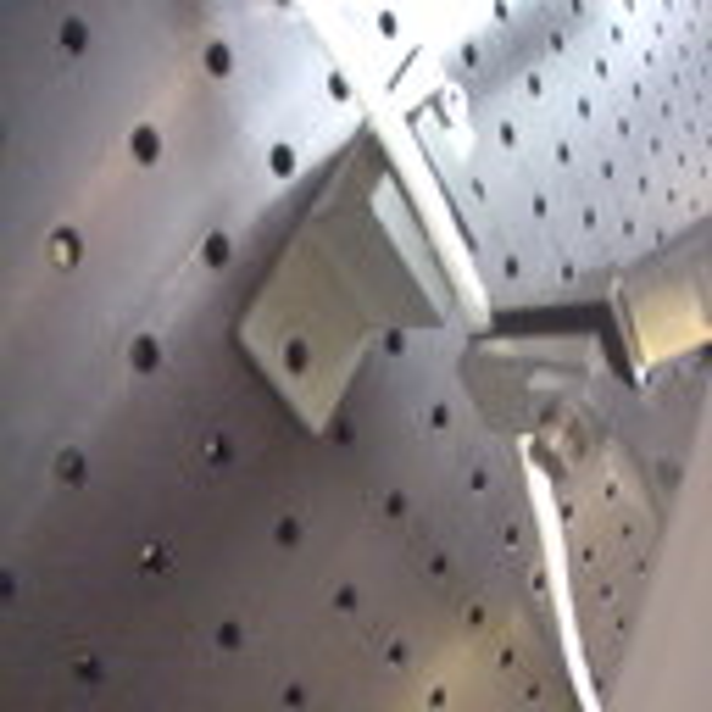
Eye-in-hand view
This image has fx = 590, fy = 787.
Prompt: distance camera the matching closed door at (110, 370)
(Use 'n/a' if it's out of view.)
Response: n/a

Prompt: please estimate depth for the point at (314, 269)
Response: 14.5 cm.

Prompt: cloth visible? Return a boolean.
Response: False

